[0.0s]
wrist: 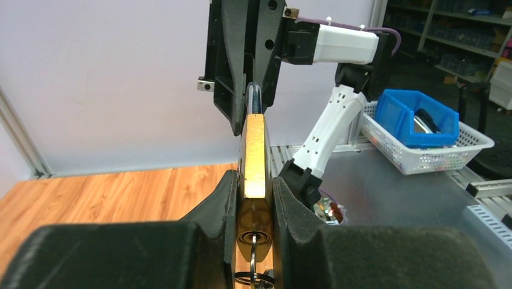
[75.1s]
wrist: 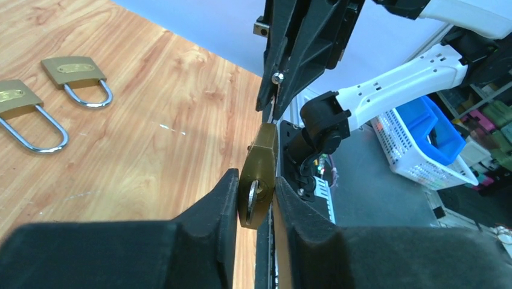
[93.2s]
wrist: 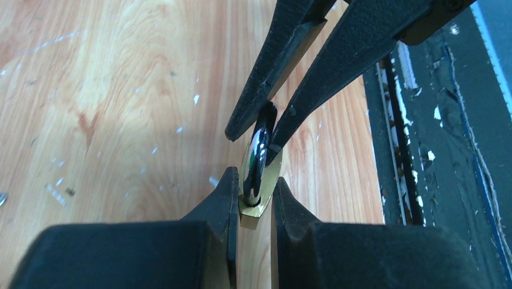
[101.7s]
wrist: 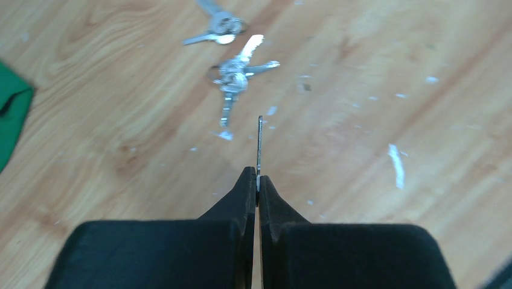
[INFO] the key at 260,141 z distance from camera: 20 centimeters
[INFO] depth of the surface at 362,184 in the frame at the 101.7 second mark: 20 centimeters
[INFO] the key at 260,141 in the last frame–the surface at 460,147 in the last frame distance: 15 centimeters
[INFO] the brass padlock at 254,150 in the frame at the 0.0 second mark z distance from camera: 12 centimeters
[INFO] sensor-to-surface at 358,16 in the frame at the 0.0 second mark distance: 69 centimeters
